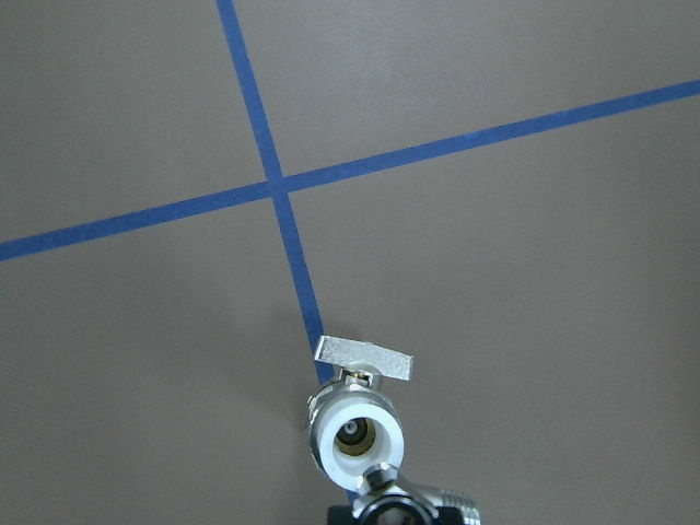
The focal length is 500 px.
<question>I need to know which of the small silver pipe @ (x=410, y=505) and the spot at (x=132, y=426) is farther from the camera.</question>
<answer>The spot at (x=132, y=426)</answer>
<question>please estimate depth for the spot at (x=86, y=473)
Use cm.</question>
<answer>27.4 centimeters</answer>
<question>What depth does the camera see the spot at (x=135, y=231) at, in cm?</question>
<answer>29.2 centimeters</answer>
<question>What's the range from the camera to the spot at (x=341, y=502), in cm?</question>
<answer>28.6 centimeters</answer>
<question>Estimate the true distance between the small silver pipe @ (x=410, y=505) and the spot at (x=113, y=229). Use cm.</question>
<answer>23.0 centimeters</answer>
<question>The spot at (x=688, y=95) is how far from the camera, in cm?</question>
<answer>34.0 centimeters</answer>
